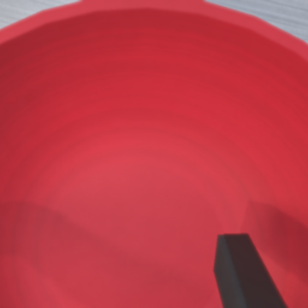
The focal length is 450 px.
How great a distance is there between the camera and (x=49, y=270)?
0.141 meters

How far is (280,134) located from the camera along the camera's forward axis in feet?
0.413

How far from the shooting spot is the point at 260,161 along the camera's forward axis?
13.4 centimetres

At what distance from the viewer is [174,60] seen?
0.119m

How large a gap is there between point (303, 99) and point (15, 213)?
0.291 feet

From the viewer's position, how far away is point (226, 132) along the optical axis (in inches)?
5.25

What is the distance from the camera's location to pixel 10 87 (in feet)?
0.378

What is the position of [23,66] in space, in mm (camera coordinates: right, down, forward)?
(-33, -22, 111)

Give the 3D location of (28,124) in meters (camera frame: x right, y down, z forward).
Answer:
(-0.036, -0.009, 0.127)

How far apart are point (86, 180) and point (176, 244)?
34 millimetres

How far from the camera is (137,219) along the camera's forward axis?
0.463ft

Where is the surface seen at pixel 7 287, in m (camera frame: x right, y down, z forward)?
(-0.046, 0.042, 0.137)

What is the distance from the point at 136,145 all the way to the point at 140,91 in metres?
0.019

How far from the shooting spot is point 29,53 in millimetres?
108

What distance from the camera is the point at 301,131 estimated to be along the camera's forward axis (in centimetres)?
12.1
